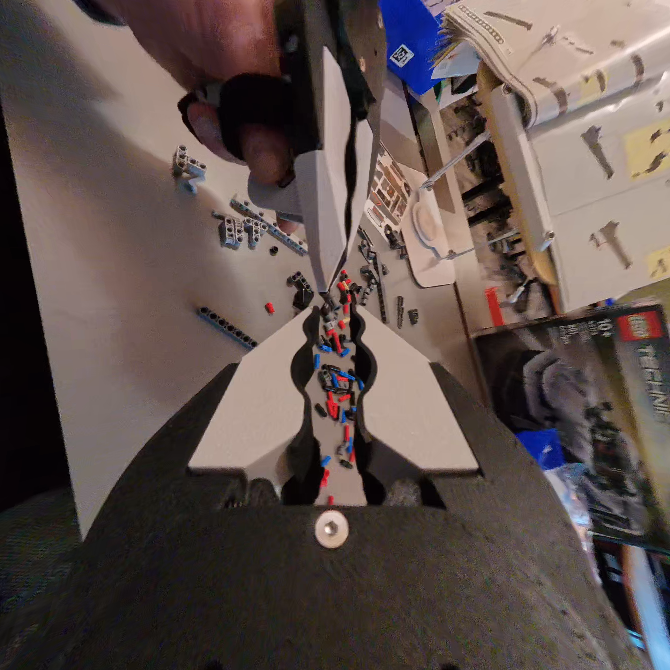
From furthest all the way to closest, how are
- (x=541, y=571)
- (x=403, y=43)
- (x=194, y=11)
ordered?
1. (x=403, y=43)
2. (x=194, y=11)
3. (x=541, y=571)

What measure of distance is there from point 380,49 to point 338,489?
1.114 ft

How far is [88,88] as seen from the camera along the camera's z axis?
0.663 ft

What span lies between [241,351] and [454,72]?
0.579 meters

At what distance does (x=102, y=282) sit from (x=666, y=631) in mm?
4234

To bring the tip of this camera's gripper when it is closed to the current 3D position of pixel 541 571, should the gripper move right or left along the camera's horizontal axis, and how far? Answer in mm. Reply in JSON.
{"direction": "right", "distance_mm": 35}

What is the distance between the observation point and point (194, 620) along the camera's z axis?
1.56 inches

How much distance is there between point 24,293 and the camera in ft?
0.526

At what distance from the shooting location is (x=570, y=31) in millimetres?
358

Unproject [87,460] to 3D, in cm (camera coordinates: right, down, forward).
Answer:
(-14.5, 7.4, 16.5)

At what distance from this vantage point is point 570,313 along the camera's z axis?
0.497 m

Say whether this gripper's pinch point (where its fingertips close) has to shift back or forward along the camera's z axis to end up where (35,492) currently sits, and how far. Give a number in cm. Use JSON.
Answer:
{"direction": "forward", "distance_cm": 9.7}

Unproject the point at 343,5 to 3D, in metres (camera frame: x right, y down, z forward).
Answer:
(0.004, -0.140, 0.120)

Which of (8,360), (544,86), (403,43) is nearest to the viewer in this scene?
(8,360)

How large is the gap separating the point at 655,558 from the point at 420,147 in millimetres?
3234

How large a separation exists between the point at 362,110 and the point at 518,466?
0.186 meters

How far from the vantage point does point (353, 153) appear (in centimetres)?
15.4

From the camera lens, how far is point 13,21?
18.1cm

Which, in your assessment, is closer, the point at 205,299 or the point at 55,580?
the point at 205,299

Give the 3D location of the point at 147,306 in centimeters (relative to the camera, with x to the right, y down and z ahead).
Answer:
(-13.4, -2.0, 20.1)

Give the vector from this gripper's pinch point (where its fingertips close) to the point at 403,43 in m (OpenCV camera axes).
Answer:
(0.123, -0.507, 0.351)

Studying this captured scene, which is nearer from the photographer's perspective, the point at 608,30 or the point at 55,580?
the point at 608,30

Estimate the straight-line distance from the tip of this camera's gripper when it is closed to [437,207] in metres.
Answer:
0.526

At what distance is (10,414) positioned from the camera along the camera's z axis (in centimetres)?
19.9

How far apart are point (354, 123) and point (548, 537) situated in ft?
0.603

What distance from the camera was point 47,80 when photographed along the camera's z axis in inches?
7.36
